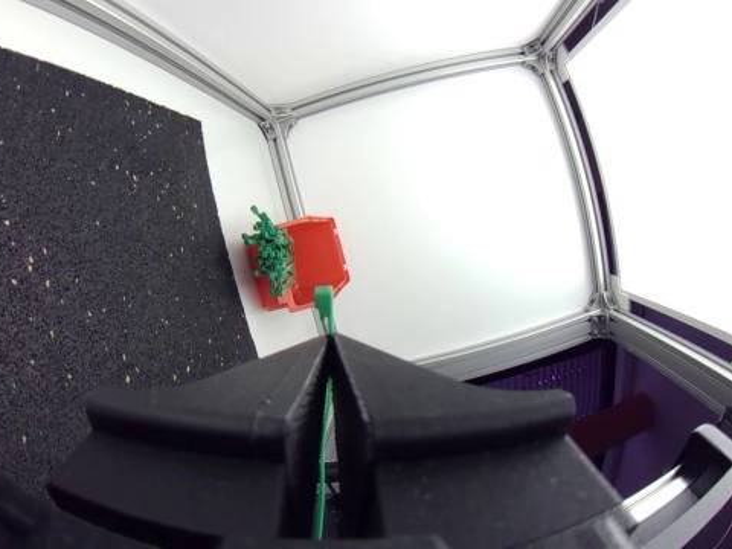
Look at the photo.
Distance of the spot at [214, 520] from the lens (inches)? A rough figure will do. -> approx. 1 inch
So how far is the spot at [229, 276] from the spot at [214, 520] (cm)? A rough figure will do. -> approx. 48 centimeters
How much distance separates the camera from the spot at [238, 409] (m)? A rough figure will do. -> approx. 0.04 meters
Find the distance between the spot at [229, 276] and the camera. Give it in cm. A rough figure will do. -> approx. 47 centimeters
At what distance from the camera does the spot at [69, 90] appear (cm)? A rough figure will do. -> approx. 20 centimeters
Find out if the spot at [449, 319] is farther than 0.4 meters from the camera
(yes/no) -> yes
